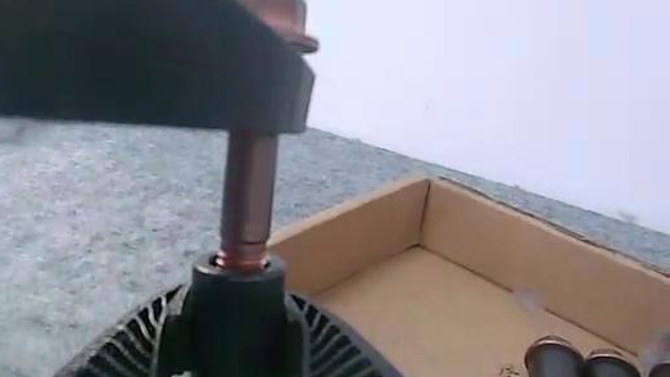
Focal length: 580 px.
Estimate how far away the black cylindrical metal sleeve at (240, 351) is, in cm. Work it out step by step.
True span ≈ 1.8 cm
Edge pixels: (191, 351), (281, 351)
Apparent span = 281 - 191 = 90 px
Depth = focal length * true span / apparent span = 580 * 1.8 / 90 = 11.6 cm
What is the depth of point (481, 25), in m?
0.396
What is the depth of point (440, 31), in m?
0.410
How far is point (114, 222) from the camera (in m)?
0.305
